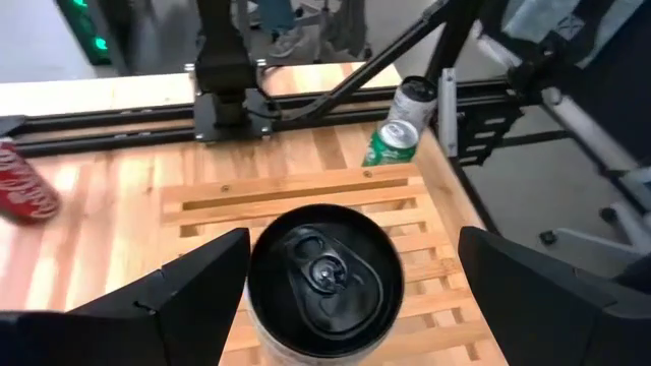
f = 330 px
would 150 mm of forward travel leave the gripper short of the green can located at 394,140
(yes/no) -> Yes
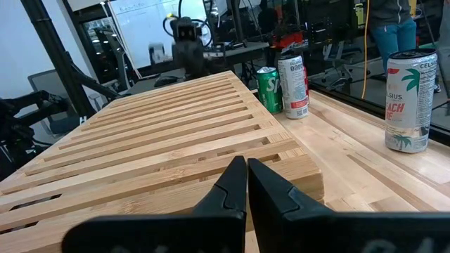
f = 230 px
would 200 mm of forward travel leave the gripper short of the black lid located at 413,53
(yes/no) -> Yes
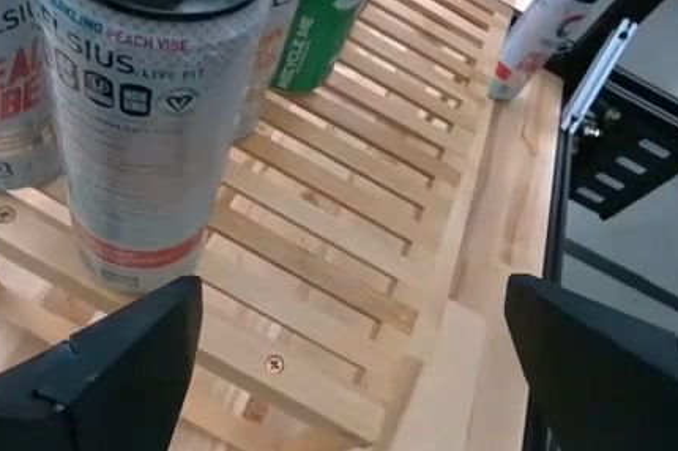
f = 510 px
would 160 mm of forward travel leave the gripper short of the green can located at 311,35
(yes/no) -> Yes
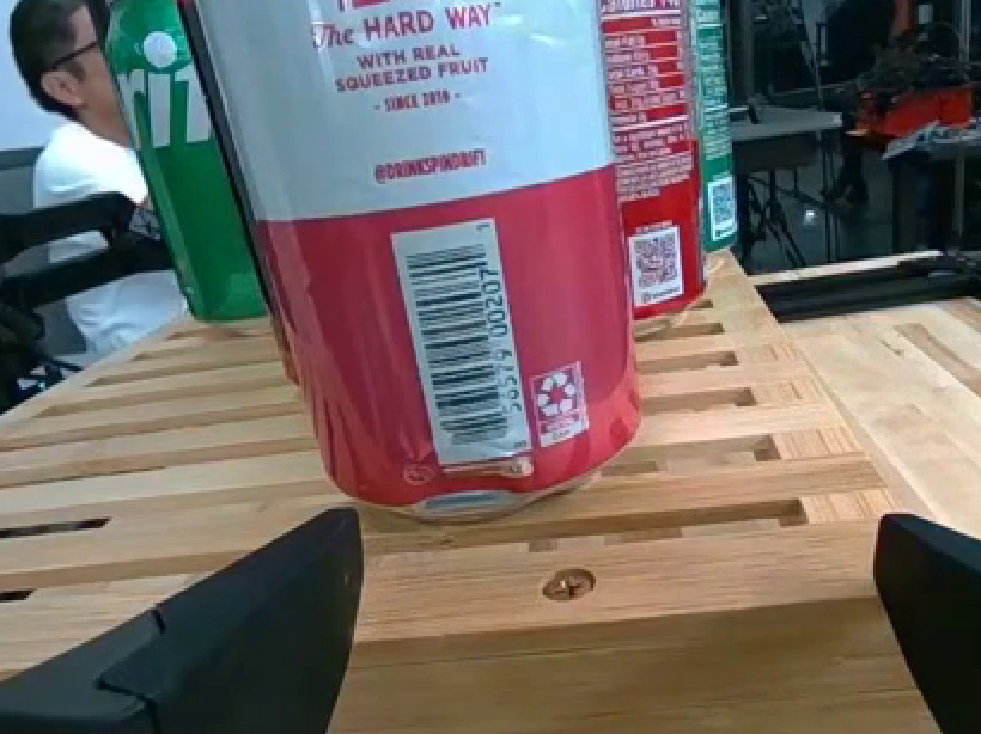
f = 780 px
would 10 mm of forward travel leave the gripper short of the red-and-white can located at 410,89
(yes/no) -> Yes
